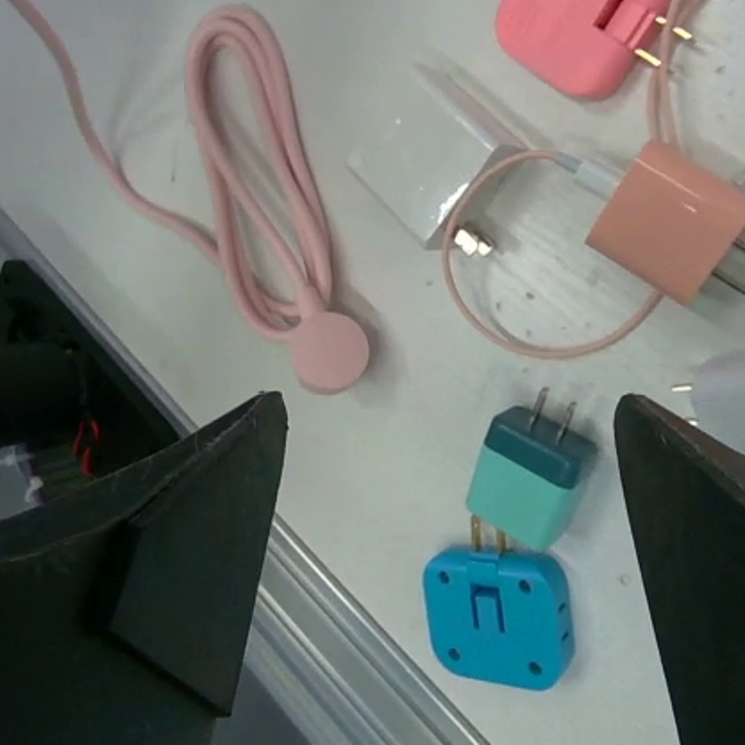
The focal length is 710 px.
If this image is rotated 90 degrees clockwise, would the pink charger end up below or above the gripper?
Answer:
Below.
Measuring distance in pixels from the image's bottom edge, which of the teal plug or the pink charger is closer?
Answer:
The teal plug.
If the picture were flipped upside down, would the teal plug be below the pink charger?
Answer:
No.
